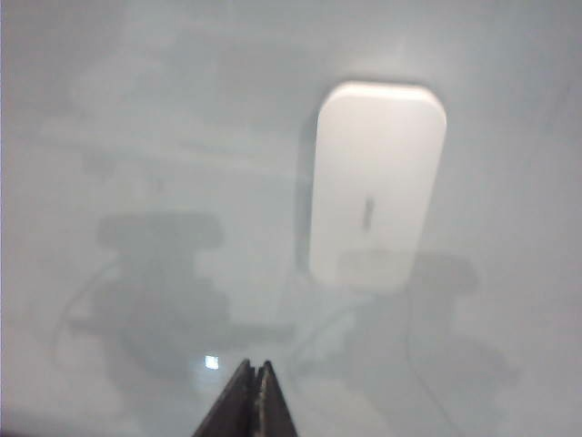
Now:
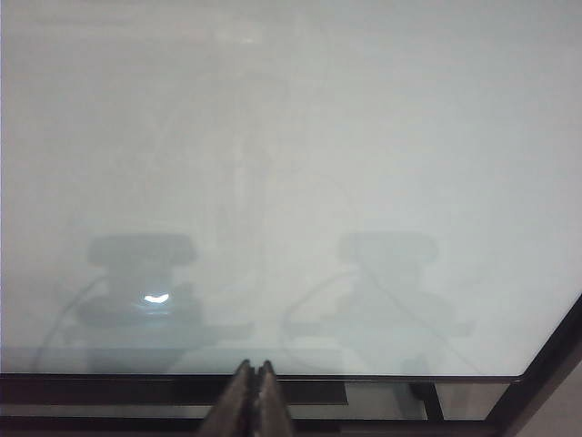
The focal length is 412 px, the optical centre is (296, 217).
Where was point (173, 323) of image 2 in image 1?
out of view
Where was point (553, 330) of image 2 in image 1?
out of view
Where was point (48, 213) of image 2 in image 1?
[198, 403]
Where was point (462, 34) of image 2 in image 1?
out of view
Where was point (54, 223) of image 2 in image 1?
[199, 409]
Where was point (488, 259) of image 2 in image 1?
out of view
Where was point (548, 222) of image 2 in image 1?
out of view
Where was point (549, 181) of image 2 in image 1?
out of view
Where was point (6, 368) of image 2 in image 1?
out of view
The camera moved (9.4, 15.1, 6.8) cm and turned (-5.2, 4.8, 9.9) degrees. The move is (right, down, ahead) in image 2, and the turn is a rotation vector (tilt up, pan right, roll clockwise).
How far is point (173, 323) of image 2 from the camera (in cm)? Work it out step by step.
In image 1: out of view, so can't triangulate
Estimated depth ≈ 40.7 cm
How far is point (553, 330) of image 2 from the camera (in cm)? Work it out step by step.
In image 1: out of view, so can't triangulate
Estimated depth ≈ 46.0 cm
